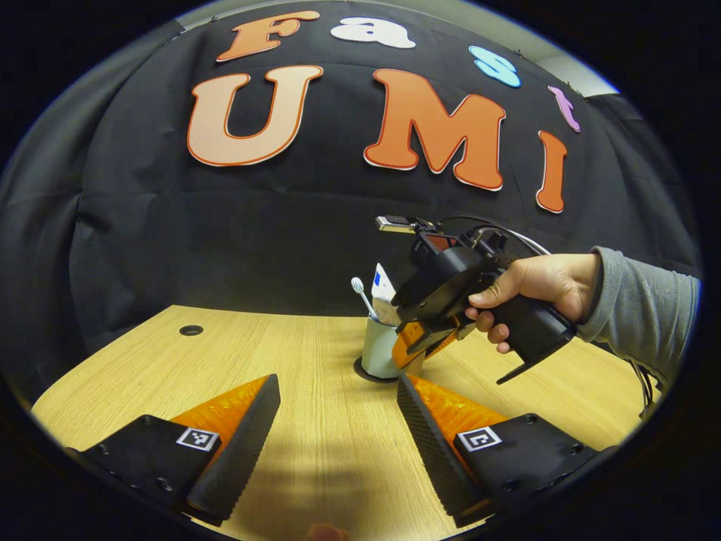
Along the viewing direction, how far away is the wooden desktop seen at x=278, y=346 (cm)? Round it. Say it as you would aloud. Answer: Forty-four centimetres
Camera distance of the dark coaster seen at x=364, y=374 (cm)? Round it. Say it as you would aloud. Answer: Thirty-eight centimetres
Tell me how far into the scene the surface at x=429, y=183 sits, measured from the camera. Answer in cm. Round it. Say it as you would aloud. Answer: Fifty centimetres
Farther one, the surface at x=378, y=298 or the surface at x=228, y=238? Answer: The surface at x=228, y=238
Range to the surface at x=155, y=343 (cm)? Round it. Say it as you would aloud. Answer: Thirty-three centimetres
